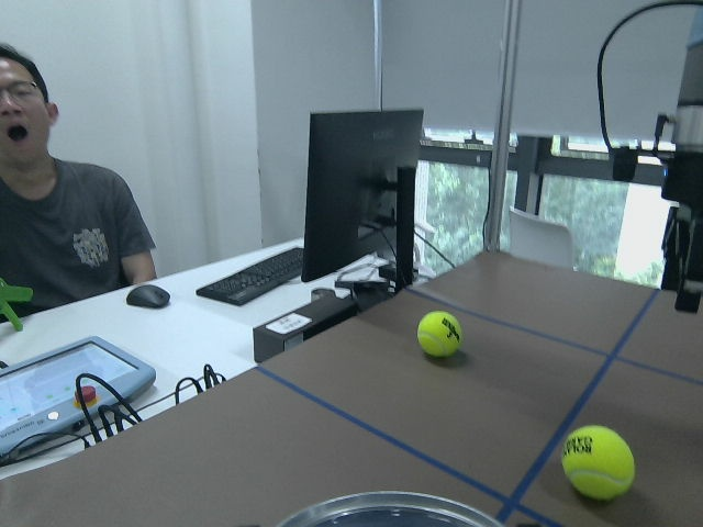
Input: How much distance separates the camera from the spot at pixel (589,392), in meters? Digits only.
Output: 0.711
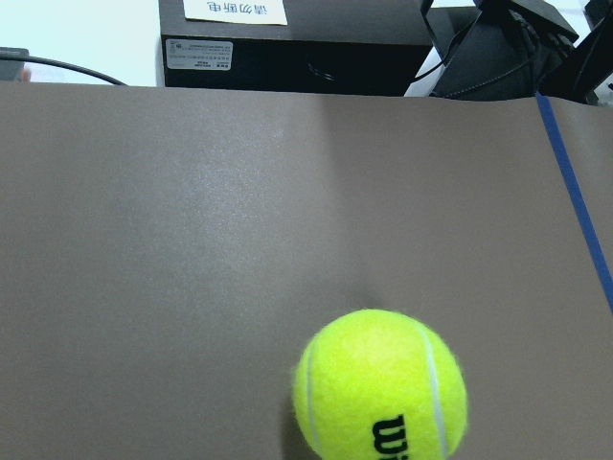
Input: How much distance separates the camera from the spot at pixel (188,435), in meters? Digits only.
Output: 0.198
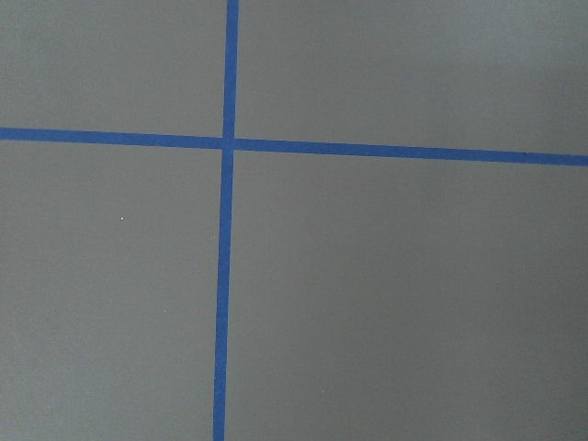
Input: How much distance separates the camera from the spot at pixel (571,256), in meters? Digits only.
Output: 0.391
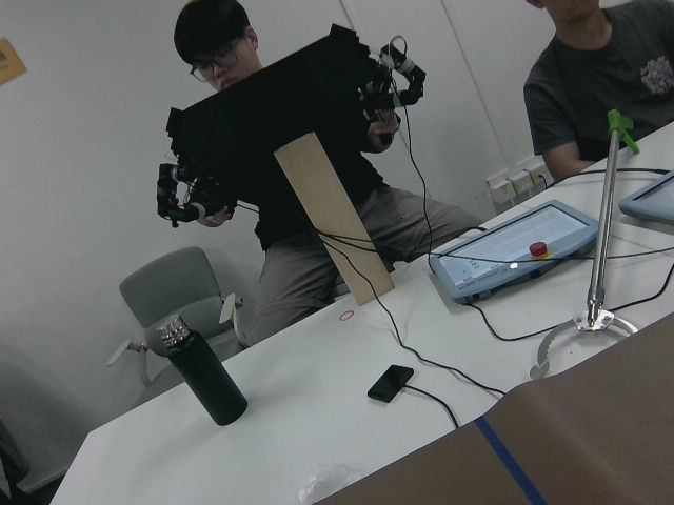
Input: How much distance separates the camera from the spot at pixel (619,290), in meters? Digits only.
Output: 0.669
